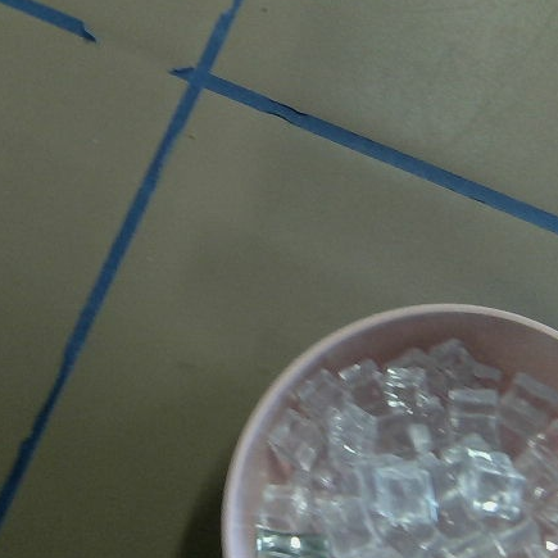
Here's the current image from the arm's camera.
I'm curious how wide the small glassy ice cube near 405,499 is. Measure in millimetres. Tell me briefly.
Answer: It measures about 28 millimetres.
